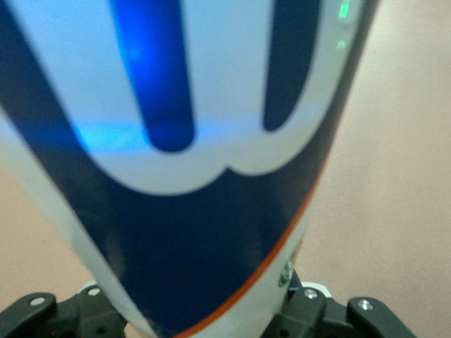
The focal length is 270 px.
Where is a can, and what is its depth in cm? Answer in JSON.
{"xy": [211, 176], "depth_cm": 5.4}
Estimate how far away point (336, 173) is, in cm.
26.7
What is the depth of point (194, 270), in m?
0.066
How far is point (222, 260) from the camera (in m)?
0.066
